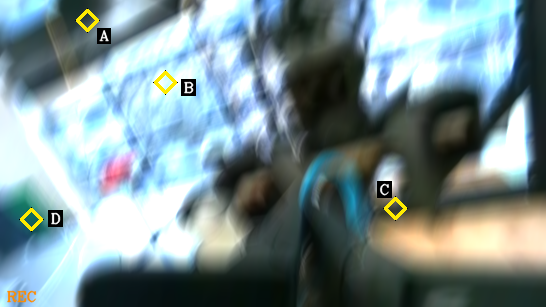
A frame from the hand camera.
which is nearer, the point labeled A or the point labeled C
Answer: The point labeled C
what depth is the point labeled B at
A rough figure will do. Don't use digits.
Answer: Three hundred fifty-seven centimetres
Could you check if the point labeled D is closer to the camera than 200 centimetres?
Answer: No
